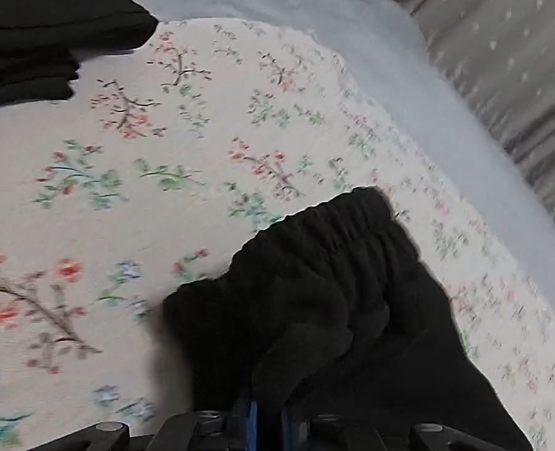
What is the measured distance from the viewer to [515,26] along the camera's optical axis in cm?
182.1

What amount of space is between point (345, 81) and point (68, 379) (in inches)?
19.04

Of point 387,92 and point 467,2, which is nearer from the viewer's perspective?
point 387,92

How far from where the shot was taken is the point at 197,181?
248 millimetres

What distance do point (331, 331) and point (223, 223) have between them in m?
0.106

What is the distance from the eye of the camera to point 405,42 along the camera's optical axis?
3.574 ft

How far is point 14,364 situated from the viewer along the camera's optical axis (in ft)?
0.418

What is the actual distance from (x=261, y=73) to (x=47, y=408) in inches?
12.90

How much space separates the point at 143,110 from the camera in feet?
0.849

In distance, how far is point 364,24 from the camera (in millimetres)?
901

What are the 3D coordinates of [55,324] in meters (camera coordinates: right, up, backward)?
(-0.079, -0.033, -0.147)

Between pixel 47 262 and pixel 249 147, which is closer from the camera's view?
pixel 47 262

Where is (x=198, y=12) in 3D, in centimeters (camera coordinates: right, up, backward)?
(-7.0, 19.6, -38.4)

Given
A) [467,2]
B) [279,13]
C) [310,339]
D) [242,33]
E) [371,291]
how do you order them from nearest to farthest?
[310,339], [371,291], [242,33], [279,13], [467,2]

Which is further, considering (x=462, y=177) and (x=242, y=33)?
(x=462, y=177)

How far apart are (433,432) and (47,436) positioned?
114mm

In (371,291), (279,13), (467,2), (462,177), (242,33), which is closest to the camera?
(371,291)

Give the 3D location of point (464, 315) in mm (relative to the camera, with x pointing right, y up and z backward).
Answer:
(160, -73, -366)

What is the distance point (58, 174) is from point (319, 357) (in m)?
0.136

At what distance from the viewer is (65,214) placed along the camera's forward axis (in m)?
0.177

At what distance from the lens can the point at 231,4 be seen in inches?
17.65

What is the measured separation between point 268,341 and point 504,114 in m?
2.206

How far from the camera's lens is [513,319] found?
441 millimetres
